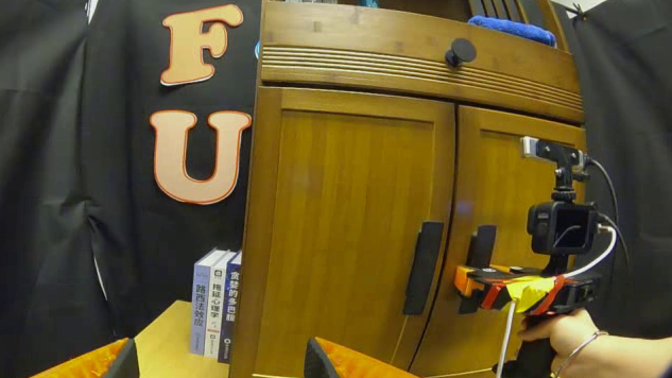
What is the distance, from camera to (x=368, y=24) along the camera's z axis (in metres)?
0.457

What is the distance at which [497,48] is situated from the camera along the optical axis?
481 millimetres

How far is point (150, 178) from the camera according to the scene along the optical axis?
0.966 metres

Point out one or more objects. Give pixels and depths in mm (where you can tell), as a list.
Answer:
- round black knob (460, 51): 431 mm
- blue cloth (510, 28)
- wooden shoe cabinet (355, 237): 463 mm

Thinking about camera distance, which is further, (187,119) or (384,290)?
(187,119)

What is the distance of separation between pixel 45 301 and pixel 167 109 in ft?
2.693

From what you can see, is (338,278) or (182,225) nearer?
(338,278)

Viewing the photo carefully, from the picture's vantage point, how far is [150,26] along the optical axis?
0.919m

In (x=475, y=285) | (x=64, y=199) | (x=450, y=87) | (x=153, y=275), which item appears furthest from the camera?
(x=153, y=275)

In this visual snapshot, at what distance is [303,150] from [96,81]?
0.938 m

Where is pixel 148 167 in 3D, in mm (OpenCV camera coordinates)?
(-595, -79, 962)

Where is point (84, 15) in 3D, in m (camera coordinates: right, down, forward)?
(-0.871, -0.760, 0.848)

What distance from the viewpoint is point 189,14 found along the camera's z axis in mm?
928

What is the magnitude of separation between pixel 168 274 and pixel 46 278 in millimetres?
418

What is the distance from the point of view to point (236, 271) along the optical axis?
2.134 ft

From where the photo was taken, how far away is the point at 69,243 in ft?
2.674

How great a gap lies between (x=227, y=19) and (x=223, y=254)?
830mm

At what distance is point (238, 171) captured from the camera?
965 millimetres
